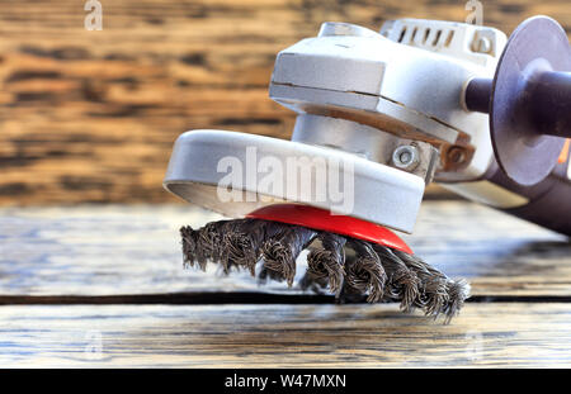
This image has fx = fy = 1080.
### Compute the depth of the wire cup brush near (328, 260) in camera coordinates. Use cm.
about 42.6 cm

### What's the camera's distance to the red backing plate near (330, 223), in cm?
about 43.8 cm

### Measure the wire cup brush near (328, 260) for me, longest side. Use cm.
about 11.8 cm

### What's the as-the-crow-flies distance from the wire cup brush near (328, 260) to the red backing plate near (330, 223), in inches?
about 0.7 in

